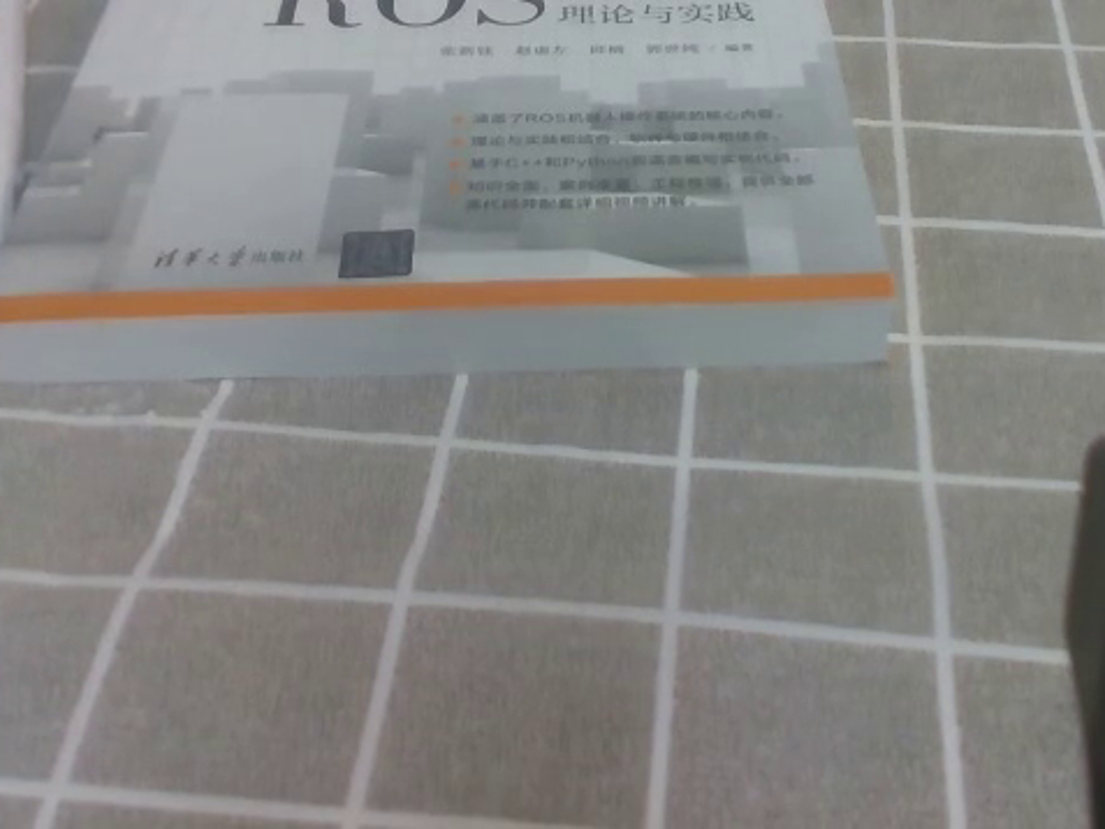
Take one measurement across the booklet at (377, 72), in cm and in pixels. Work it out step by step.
True size ~ 18.6 cm
Edge pixels: (77, 78), (837, 64)
Apparent size = sqrt((837 - 77)**2 + (78 - 64)**2) = 760 px
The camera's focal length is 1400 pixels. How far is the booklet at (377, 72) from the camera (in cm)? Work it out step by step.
Depth = focal length * true size / apparent size = 1400 * 18.6 / 760 = 34.3 cm
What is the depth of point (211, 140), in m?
0.325
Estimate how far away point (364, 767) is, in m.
0.229
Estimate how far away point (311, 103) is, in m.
0.335
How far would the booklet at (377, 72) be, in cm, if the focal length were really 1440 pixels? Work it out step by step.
Depth = focal length * true size / apparent size = 1440 * 18.6 / 760 = 35.2 cm
